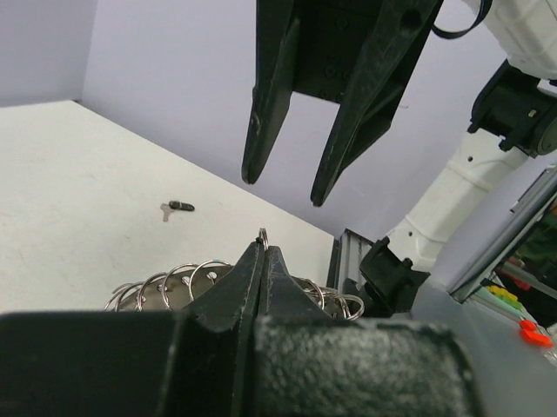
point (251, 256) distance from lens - 125 millimeters
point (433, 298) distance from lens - 745 millimeters
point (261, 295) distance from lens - 90 millimeters
